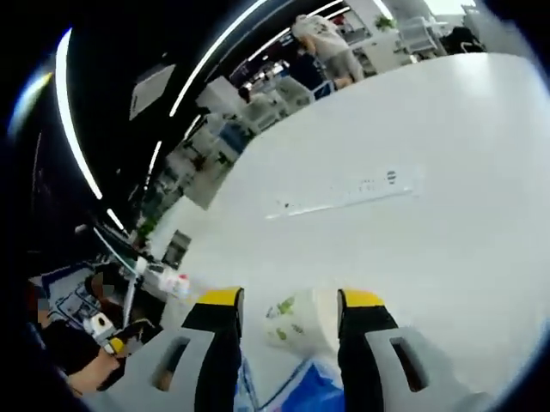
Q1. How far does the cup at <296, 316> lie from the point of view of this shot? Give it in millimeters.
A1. 144 millimeters.

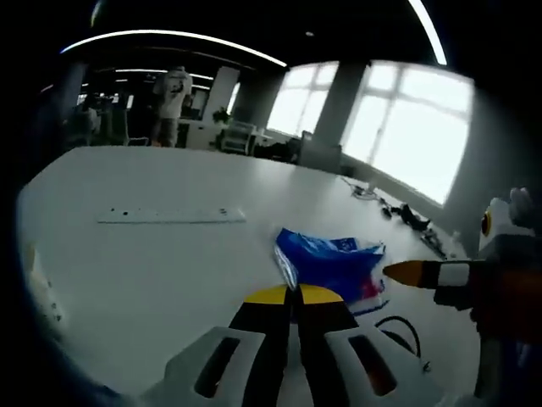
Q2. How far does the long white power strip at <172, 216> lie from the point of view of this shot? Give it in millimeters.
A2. 269 millimeters.

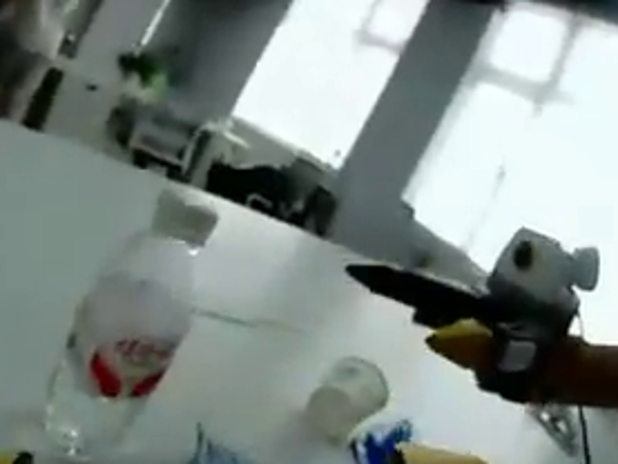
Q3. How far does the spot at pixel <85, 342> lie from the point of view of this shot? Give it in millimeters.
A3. 221 millimeters.

